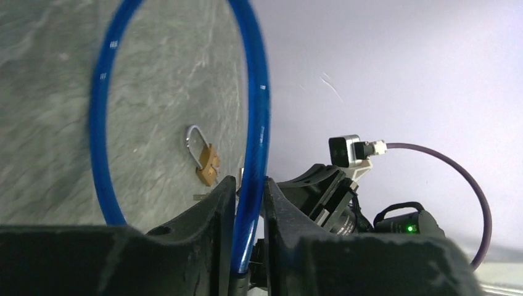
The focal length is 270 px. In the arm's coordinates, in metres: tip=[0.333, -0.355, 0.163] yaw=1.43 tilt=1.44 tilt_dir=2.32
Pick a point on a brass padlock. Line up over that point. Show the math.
Brass padlock: pixel (208, 163)
Where the gripper would land: (38, 172)
Offset right in the picture ≈ 0.251 m
Offset up in the picture ≈ -0.006 m, after correcting for the viewing angle (in raw pixels, the point is above the landing spot)
Picture right, in the arm's axes = (cos(yaw), sin(yaw)) = (cos(1.43), sin(1.43)) = (0.140, 0.990)
Picture up, in the arm's axes = (-sin(yaw), cos(yaw)) = (-0.990, 0.140)
Move = offset right * picture right + offset up * picture up = 0.251 * (0.140, 0.990) + (-0.006) * (-0.990, 0.140) = (0.041, 0.248) m
New position = tip + move = (0.333, -0.355) + (0.041, 0.248) = (0.374, -0.107) m
Length of the move = sqrt(0.041^2 + 0.248^2) = 0.251 m
Lined up before moving (within 0.02 m)? 0.251 >= 0.02, so no
